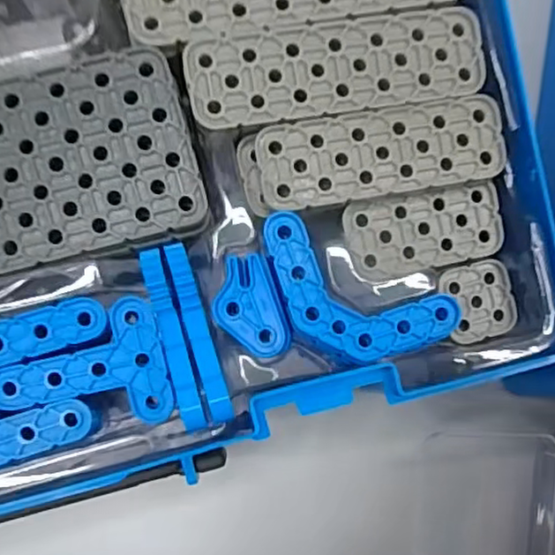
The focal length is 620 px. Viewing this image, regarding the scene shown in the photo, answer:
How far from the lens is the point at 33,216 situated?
0.193 m

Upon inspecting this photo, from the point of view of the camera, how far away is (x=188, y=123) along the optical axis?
20.0 centimetres

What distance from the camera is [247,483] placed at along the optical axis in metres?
0.250

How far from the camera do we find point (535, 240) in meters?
0.202

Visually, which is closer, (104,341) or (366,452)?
(104,341)

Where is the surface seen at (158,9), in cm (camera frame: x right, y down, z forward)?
(-3.2, -7.1, 20.4)

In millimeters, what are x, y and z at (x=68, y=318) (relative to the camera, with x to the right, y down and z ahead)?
(-61, 14, 191)

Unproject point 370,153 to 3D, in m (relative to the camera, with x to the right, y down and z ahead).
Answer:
(0.029, -0.035, 0.203)

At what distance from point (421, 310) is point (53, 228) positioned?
111 mm

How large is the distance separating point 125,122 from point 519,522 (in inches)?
8.22

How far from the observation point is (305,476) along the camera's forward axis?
251mm

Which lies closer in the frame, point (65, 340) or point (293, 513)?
point (65, 340)

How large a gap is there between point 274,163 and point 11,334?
0.092m

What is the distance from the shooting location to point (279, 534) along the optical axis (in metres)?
0.248

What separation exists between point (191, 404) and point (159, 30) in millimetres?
107

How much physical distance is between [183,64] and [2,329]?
9.2cm

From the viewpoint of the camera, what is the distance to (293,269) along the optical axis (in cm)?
19.6

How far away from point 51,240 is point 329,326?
84 mm

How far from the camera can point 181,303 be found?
0.192 meters

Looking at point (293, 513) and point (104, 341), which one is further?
point (293, 513)

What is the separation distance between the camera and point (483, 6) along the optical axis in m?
0.211
